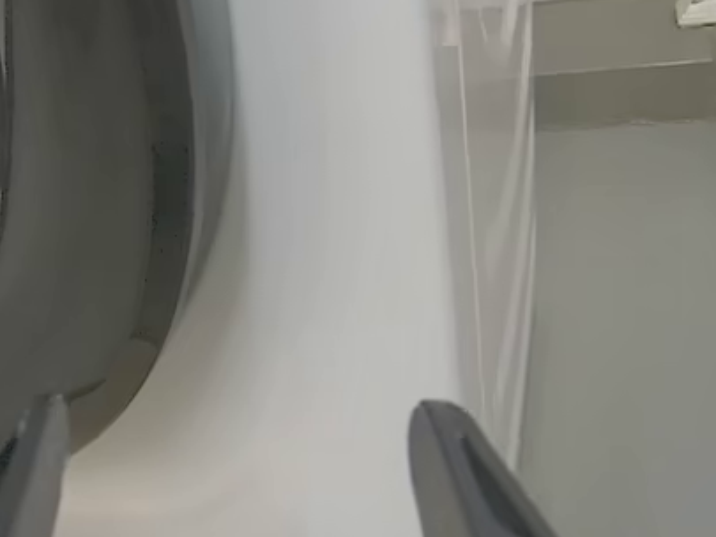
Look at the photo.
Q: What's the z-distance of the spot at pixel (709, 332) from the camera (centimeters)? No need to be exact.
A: 71 centimeters.
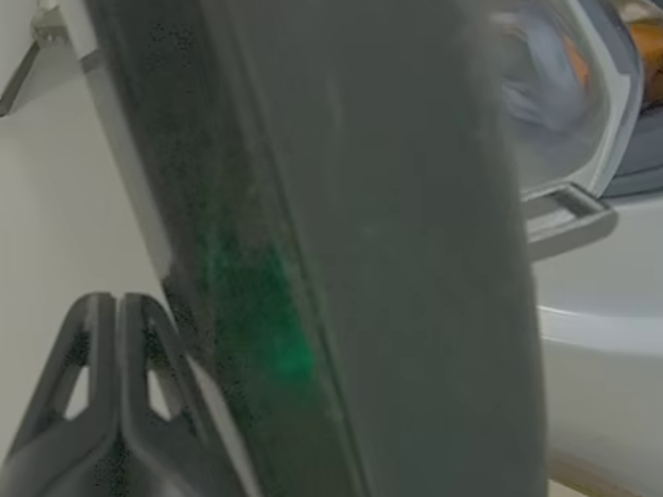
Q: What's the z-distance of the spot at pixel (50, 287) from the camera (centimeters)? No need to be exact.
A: 92 centimeters.
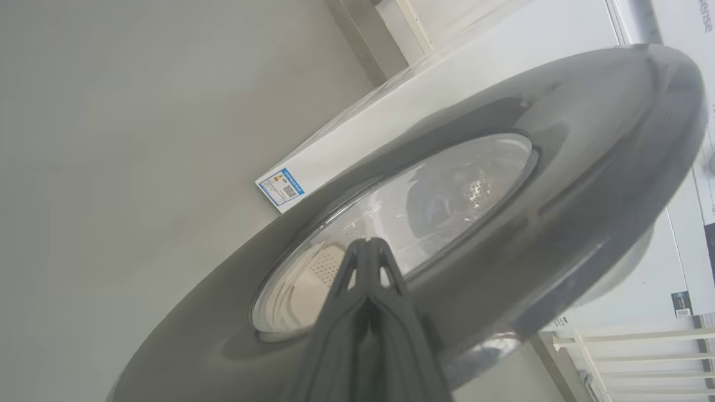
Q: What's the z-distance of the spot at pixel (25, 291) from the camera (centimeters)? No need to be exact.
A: 42 centimeters.
